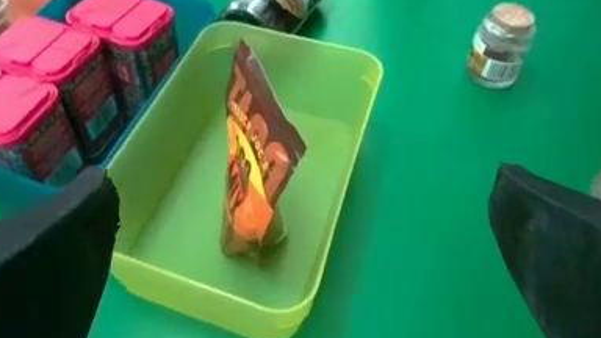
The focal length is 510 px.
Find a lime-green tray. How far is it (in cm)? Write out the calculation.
Location: (160, 216)
Endpoints: (187, 313), (272, 31)
Size in pixels = √((272 - 187)² + (313 - 31)²) = 295 px
Actual size ≈ 18.9 cm
Depth = focal length · actual size / size in pixels = 510 · 18.9 / 295 = 32.7 cm
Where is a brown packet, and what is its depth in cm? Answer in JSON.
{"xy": [268, 147], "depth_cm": 23.3}
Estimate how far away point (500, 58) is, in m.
0.39
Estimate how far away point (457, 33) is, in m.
0.46
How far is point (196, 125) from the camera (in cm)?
36.9
